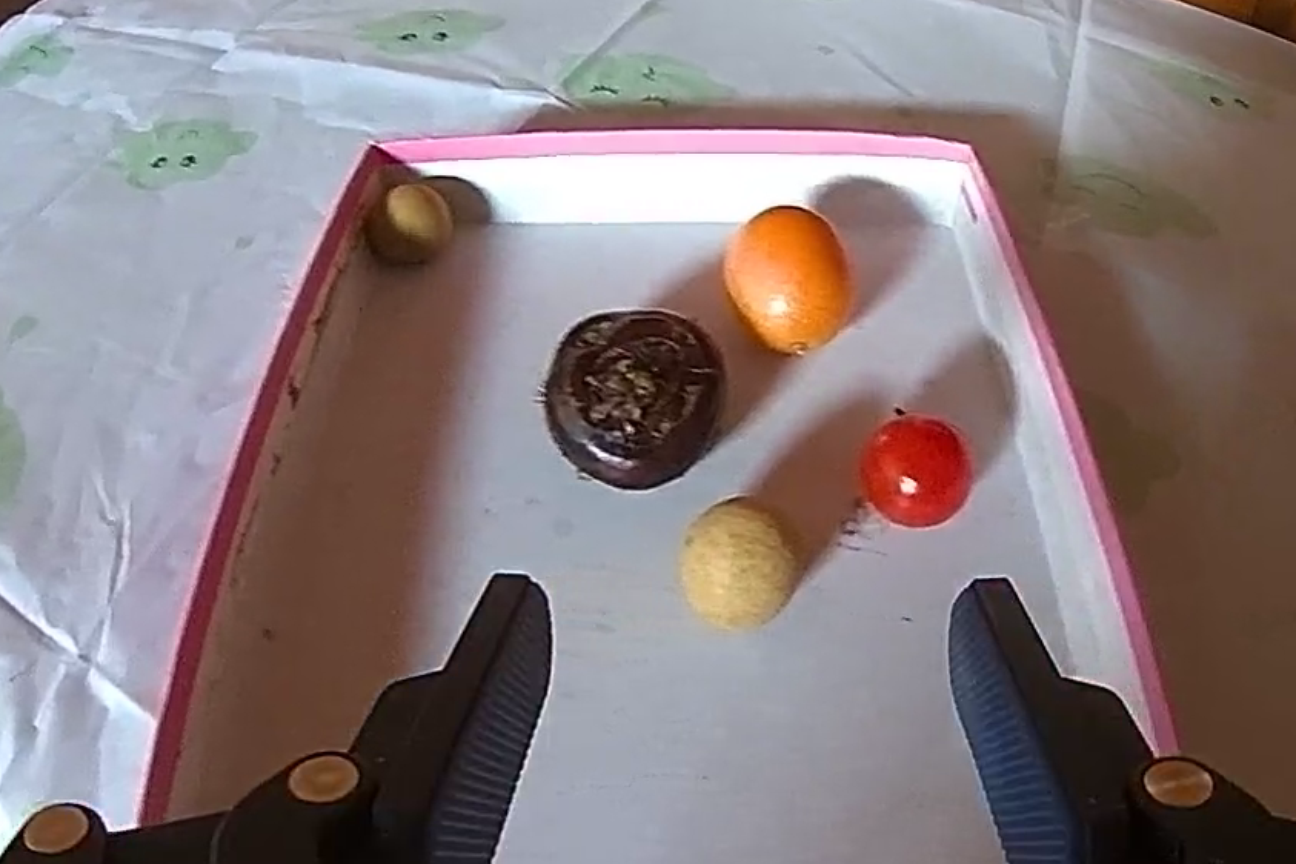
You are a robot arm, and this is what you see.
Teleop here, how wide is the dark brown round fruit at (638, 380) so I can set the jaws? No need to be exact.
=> Around 4 cm across.
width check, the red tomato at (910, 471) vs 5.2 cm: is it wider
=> no
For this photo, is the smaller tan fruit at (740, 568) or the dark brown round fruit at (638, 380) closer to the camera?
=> The smaller tan fruit is closest.
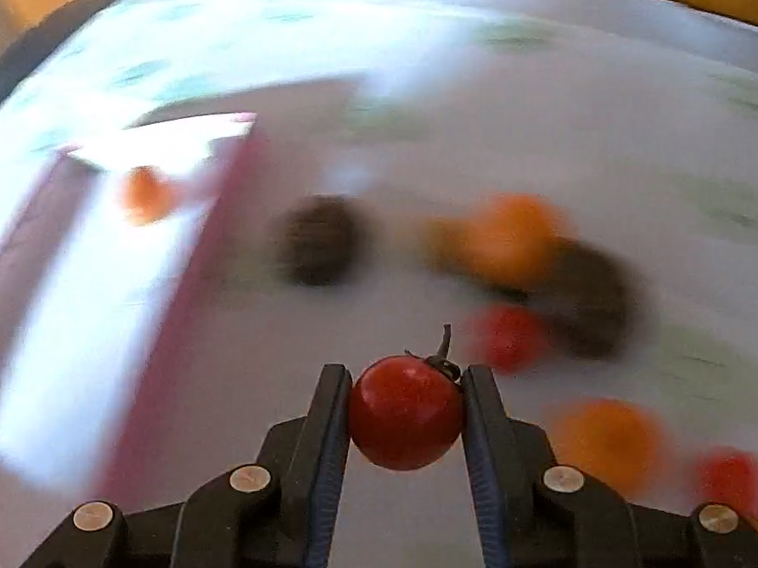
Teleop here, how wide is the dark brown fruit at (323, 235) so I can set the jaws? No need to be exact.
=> Around 4 cm across.
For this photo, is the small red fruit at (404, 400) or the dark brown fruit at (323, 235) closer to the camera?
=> The small red fruit is closest.
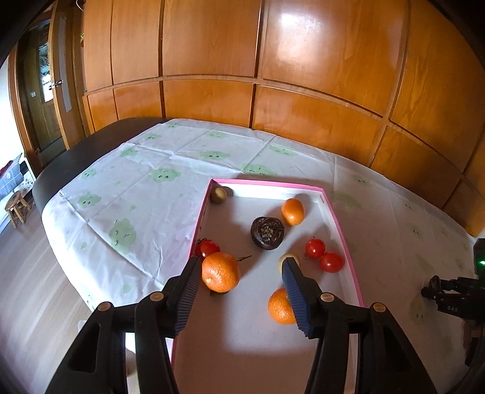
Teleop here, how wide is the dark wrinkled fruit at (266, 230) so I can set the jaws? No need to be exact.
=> Around 4 cm across.
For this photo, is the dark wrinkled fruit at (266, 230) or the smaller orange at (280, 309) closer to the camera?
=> The smaller orange is closest.
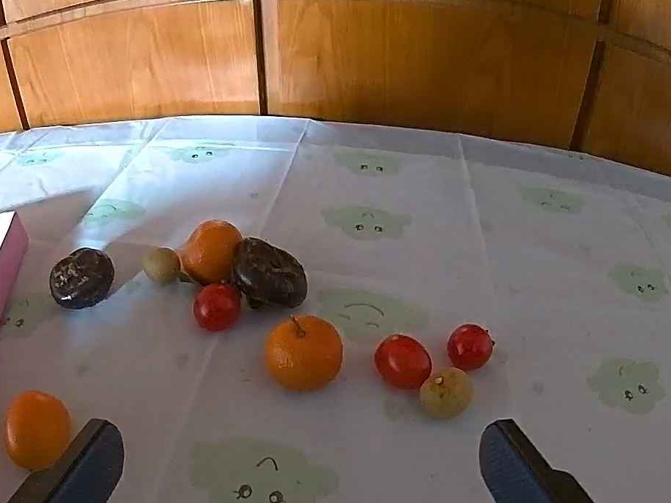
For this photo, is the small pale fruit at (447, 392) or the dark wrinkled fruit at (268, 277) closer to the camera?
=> The small pale fruit is closest.
